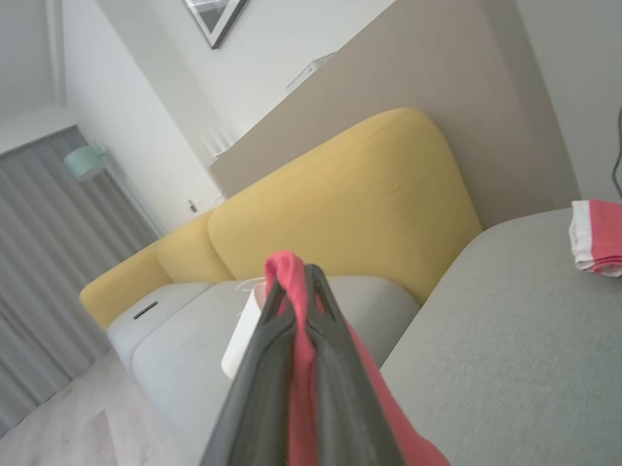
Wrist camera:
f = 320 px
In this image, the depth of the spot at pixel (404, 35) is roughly 81 cm.
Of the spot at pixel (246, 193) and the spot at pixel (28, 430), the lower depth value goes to the spot at pixel (246, 193).
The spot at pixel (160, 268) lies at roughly 253 cm from the camera.
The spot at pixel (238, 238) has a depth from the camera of 132 cm.
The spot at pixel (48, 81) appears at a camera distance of 269 cm.
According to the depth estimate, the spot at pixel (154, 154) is 221 cm from the camera.
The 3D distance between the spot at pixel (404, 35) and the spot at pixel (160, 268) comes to 240 cm.
